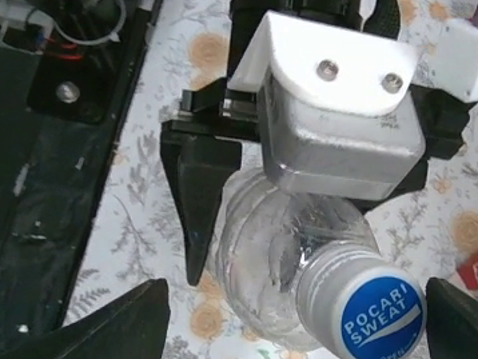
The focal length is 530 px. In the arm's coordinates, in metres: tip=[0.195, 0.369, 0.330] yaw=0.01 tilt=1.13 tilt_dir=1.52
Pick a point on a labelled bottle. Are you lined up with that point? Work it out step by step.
Labelled bottle: at (303, 275)
Where the gripper would land if lowered straight down: (293, 293)
Gap right in the picture ≈ 0.004 m
Gap up in the picture ≈ 0.007 m
Picture right, in the arm's axes = (cos(yaw), sin(yaw)) = (cos(0.01), sin(0.01)) = (1.000, 0.010)
Picture up, in the arm's axes = (-sin(yaw), cos(yaw)) = (-0.010, 1.000)
Move = gap right * picture right + gap up * picture up = 0.004 * (1.000, 0.010) + 0.007 * (-0.010, 1.000) = (0.004, 0.007) m
Target = tip + move = (0.195, 0.369) + (0.004, 0.007) = (0.199, 0.376) m
Length of the move = sqrt(0.004^2 + 0.007^2) = 0.008 m
Lined up (within 0.02 m)? 0.008 < 0.02, so yes
